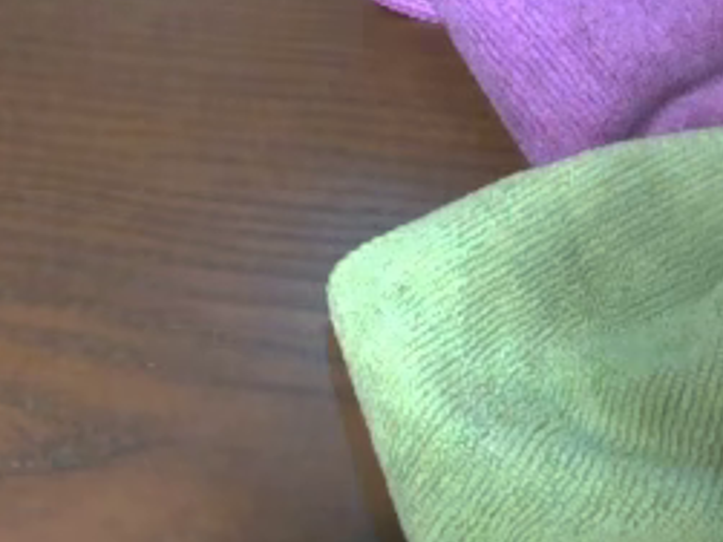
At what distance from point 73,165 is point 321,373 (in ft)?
0.261

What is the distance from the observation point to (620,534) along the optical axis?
0.546 ft

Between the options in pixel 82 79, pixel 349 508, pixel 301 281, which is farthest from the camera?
pixel 82 79

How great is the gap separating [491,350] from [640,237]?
3.9 centimetres

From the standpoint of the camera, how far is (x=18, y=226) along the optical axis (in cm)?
21.2

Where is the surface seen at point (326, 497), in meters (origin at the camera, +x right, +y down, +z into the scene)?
(-0.007, 0.045, 0.183)

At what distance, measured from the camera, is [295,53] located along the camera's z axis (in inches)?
9.54

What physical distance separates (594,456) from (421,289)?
0.046m

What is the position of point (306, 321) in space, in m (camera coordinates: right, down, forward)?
(-0.012, 0.011, 0.203)

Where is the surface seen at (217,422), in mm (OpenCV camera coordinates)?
(-30, 31, 190)

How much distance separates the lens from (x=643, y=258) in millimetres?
191

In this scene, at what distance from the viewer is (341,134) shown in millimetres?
230

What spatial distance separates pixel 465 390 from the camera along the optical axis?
0.585 feet

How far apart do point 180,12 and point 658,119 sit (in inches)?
4.84

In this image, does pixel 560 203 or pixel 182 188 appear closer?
pixel 560 203

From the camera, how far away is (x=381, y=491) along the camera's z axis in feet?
0.606

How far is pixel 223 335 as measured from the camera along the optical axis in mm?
201

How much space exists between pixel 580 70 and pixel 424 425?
9.1 centimetres

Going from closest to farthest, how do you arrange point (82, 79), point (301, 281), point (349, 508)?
point (349, 508), point (301, 281), point (82, 79)

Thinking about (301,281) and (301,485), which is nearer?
(301,485)

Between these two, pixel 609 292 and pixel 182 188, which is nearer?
pixel 609 292

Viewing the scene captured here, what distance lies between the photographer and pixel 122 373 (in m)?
0.195

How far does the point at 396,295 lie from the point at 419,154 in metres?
0.053
